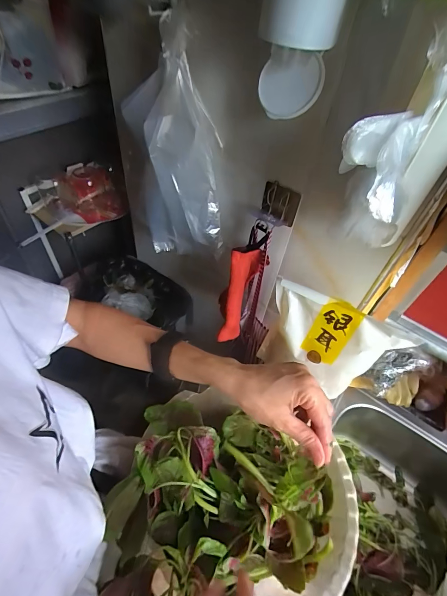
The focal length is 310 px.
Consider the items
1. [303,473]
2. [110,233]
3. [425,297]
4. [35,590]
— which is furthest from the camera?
[110,233]

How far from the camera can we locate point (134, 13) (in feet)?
1.522

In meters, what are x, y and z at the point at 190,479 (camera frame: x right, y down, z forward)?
(-0.048, 0.255, 0.439)

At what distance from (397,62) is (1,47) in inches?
26.74

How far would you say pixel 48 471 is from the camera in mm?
249

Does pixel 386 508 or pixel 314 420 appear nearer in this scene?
pixel 314 420

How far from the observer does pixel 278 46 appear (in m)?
0.311

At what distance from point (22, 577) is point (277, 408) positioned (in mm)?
239

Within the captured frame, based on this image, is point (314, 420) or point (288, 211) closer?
point (314, 420)

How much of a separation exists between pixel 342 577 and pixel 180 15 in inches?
30.21

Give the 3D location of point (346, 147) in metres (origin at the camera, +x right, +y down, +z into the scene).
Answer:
(0.115, -0.143, 0.288)

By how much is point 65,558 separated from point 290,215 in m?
0.519

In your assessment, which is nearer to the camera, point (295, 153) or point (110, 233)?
point (295, 153)

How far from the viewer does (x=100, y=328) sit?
38.1 centimetres

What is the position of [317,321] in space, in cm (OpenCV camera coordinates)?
(14.8, 3.6, 49.2)

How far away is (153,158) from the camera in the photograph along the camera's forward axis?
0.520 m

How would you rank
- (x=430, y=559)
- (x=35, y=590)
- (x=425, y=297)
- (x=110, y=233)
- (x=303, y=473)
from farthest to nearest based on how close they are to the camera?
(x=110, y=233)
(x=430, y=559)
(x=425, y=297)
(x=303, y=473)
(x=35, y=590)

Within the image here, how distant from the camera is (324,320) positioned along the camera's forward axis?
48.5 cm

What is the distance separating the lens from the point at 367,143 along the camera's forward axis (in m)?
0.282

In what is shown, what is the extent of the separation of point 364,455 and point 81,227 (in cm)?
89.1

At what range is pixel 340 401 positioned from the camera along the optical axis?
0.681m

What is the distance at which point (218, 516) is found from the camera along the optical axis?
0.437 m
